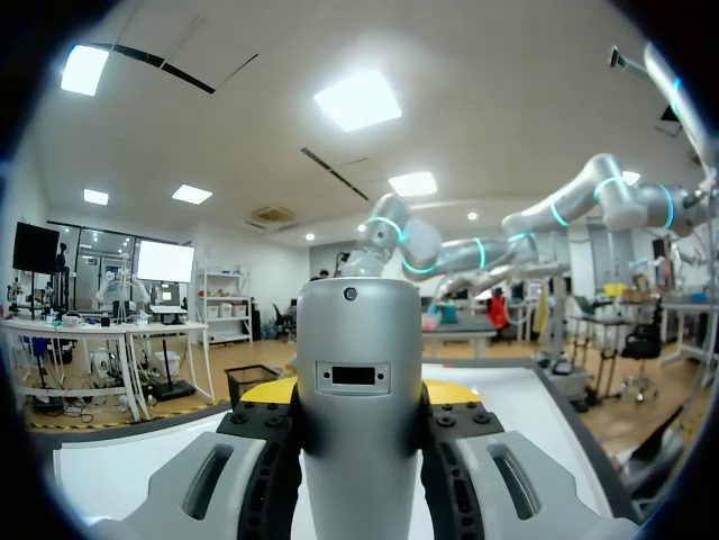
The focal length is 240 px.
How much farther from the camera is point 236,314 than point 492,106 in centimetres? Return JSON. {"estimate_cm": 296}
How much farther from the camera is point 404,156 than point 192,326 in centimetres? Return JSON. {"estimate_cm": 97}
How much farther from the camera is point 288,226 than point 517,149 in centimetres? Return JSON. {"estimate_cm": 286}
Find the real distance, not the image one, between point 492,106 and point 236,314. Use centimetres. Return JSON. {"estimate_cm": 542}
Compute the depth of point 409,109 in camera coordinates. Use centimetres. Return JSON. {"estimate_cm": 176}
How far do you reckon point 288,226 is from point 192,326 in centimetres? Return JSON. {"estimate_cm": 368}
